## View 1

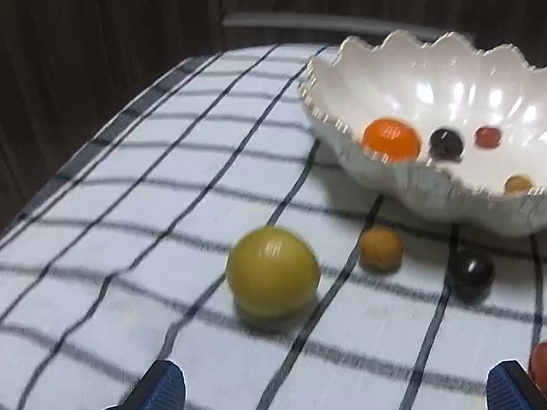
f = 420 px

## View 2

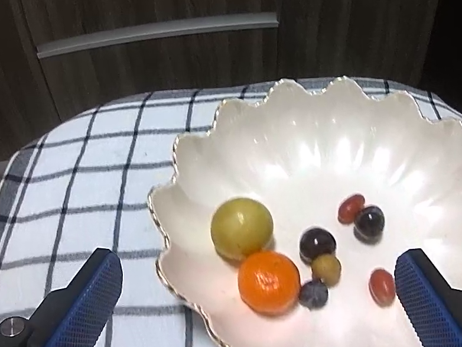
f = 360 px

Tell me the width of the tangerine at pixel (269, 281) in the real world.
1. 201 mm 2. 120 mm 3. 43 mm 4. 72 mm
3.

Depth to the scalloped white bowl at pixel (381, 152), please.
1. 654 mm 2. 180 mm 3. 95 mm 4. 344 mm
4.

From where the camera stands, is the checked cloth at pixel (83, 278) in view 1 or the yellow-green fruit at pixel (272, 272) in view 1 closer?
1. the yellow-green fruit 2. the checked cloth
1.

